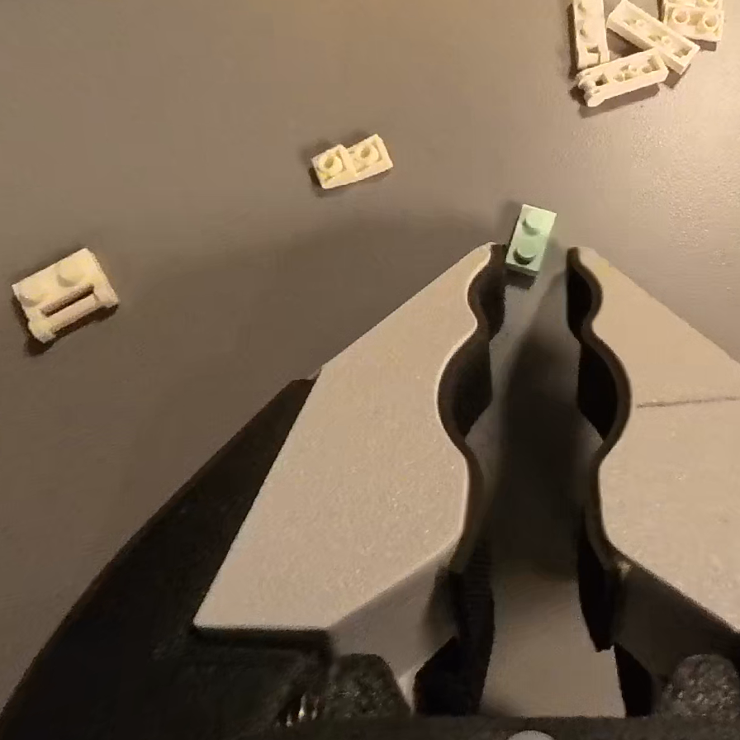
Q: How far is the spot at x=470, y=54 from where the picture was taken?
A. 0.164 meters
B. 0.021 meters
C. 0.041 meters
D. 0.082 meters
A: A.
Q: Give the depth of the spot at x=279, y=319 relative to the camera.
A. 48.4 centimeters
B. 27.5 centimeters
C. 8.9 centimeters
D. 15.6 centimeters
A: D.
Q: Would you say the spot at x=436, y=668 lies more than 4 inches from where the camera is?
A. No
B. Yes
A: B.
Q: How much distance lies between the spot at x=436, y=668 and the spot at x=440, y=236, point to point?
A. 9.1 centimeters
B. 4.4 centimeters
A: A.
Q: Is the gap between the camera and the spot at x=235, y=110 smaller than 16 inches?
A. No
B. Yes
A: B.
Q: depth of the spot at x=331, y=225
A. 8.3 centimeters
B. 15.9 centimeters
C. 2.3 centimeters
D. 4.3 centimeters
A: B.
